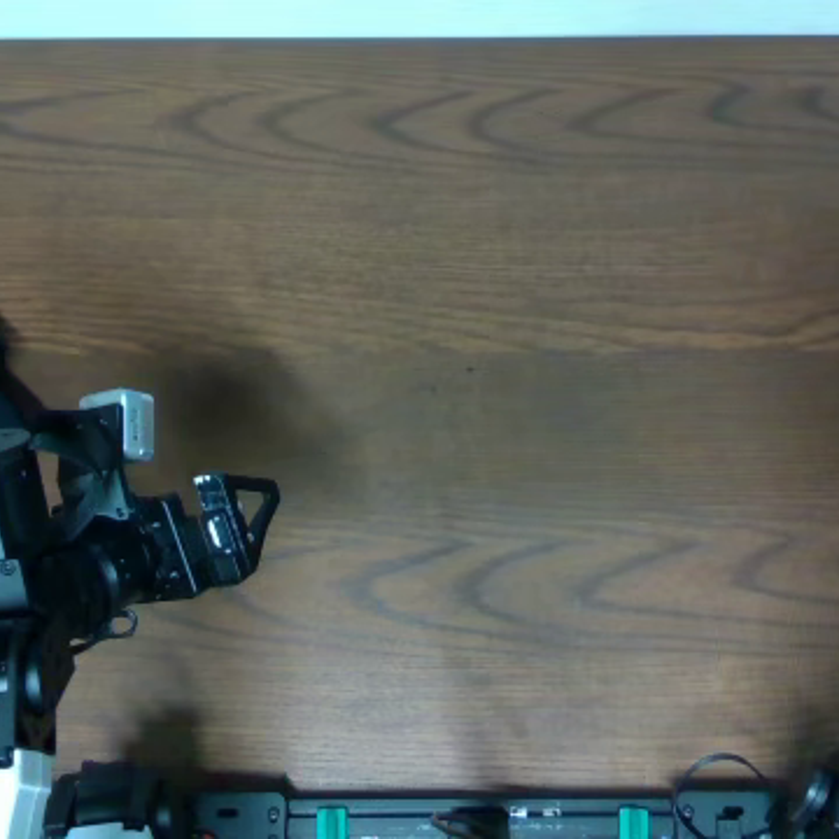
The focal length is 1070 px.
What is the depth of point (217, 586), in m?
0.643
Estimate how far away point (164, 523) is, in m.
0.620
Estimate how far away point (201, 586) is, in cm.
63.1
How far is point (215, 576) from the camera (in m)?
0.642
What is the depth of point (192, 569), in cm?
62.6
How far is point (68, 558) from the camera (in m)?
0.590
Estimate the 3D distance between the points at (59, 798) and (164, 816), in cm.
6.9
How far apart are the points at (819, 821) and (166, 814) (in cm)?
43.4
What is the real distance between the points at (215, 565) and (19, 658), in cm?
16.3
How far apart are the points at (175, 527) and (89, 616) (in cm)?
6.8
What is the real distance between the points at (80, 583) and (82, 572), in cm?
0.7
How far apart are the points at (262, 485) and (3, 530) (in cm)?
18.6
